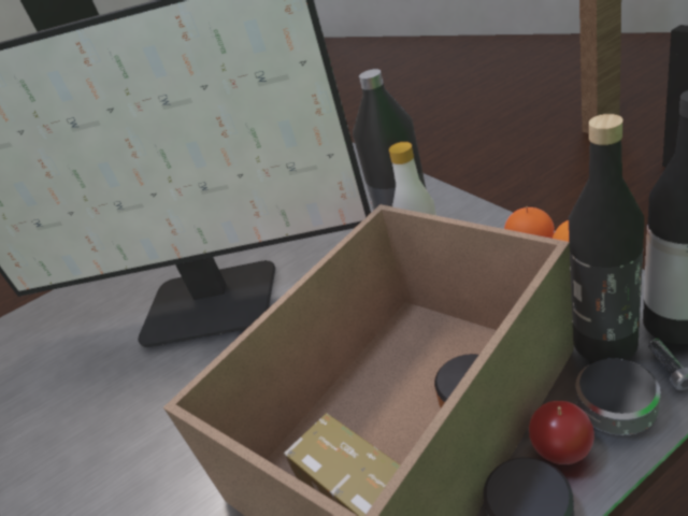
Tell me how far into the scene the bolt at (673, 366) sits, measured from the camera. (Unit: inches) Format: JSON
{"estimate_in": 26.2}
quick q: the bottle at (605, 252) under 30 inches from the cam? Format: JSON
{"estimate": true}
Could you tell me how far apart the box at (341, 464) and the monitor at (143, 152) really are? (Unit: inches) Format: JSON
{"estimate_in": 20.3}
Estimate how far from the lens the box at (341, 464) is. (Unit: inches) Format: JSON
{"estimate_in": 24.0}
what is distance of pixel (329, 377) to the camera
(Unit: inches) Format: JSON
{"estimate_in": 31.1}
